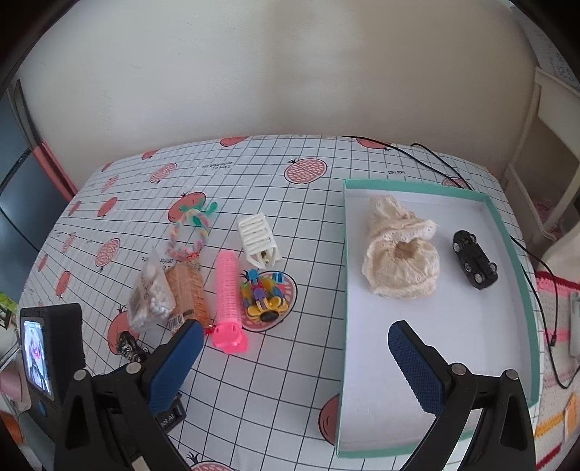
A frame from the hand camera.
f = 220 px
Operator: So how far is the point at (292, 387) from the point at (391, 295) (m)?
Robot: 0.126 m.
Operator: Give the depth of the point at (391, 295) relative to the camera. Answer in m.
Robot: 0.199 m.
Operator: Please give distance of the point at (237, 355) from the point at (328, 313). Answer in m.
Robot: 0.098 m.
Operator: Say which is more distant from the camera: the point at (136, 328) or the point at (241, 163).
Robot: The point at (241, 163).
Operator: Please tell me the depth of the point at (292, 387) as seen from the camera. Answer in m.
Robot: 0.174 m.
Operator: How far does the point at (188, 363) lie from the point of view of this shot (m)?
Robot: 0.084 m.
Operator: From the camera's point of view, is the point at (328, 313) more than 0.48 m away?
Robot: Nope.
